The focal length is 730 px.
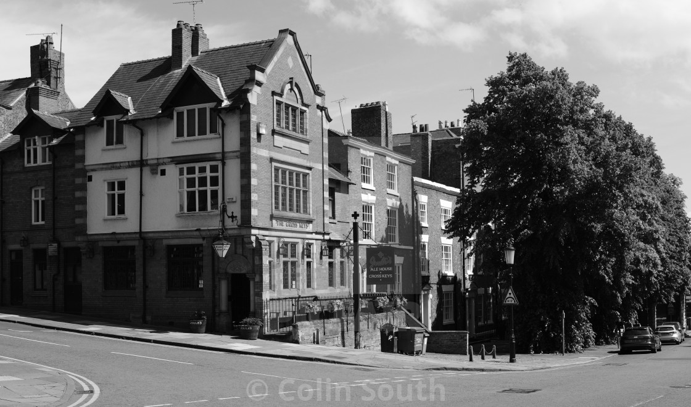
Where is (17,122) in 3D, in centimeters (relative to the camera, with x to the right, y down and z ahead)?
(-1812, -448, 4016)

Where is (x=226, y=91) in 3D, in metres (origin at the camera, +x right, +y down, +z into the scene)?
(-5.28, -4.96, 32.16)

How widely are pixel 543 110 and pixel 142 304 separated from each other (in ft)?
71.4

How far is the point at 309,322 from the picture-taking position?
30.3 m

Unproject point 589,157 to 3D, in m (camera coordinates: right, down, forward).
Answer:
(12.23, -2.30, 36.41)

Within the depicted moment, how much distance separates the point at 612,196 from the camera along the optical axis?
3478 centimetres

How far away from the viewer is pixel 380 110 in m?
46.2

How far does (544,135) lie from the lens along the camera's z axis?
36.8m

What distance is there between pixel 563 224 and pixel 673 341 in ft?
65.7

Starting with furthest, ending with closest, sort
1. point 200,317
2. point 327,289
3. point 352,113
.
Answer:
point 352,113 → point 327,289 → point 200,317

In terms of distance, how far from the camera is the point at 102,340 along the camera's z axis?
2675 centimetres

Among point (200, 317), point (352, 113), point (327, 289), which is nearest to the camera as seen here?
point (200, 317)

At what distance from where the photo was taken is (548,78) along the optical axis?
39.3 metres

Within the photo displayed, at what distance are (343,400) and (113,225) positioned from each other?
20688 millimetres

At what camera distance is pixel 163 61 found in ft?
119

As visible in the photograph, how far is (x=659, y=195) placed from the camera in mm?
46625

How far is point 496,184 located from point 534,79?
245 inches

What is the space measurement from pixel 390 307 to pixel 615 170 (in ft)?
43.1

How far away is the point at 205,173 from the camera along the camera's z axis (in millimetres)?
31609

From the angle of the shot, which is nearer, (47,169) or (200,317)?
(200,317)

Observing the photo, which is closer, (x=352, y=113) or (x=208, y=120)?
(x=208, y=120)

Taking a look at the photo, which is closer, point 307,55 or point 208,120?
point 208,120

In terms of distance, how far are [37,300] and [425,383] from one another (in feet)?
77.5
